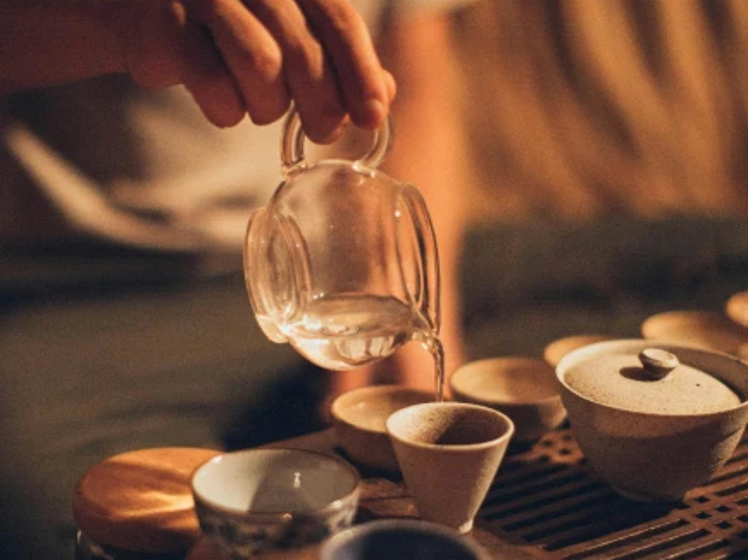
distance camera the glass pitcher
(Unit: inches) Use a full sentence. The depth of the glass pitcher is 38.1 inches.
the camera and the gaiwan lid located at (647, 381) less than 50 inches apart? yes
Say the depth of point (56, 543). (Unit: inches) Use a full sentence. Point (56, 543) is at a depth of 42.7 inches.
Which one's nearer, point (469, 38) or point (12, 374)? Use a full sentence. In the depth comparison of point (469, 38) and point (12, 374), the closer one is point (12, 374).
